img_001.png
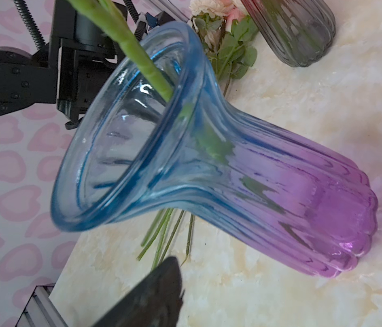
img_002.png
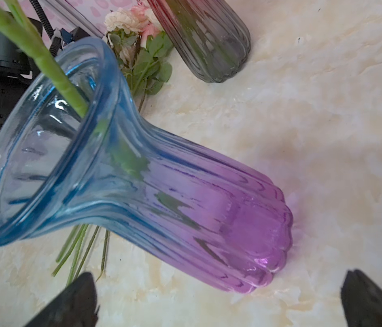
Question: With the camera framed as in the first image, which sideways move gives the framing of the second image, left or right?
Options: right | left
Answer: right

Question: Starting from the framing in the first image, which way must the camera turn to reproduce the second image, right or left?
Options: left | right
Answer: right

